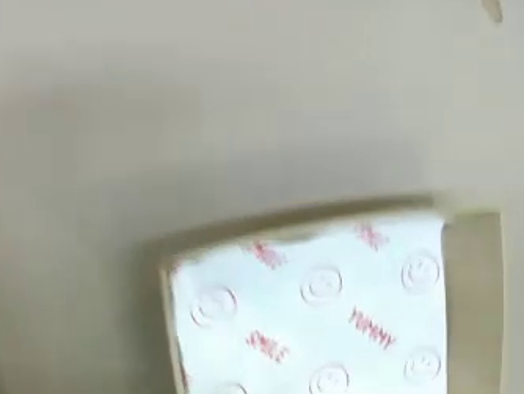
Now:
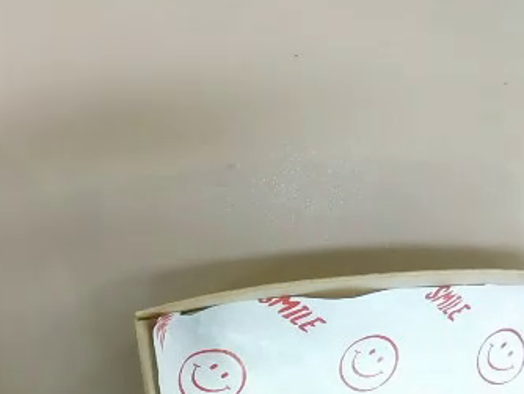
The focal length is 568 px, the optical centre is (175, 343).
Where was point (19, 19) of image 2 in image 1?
[22, 62]
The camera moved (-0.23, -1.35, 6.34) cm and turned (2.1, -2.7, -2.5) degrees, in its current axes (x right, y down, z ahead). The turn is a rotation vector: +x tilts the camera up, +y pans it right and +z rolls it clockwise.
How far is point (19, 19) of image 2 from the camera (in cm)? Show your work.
Same point in image 1: (22, 62)
Lens distortion: too large to triangulate
Estimated depth ≈ 12.6 cm
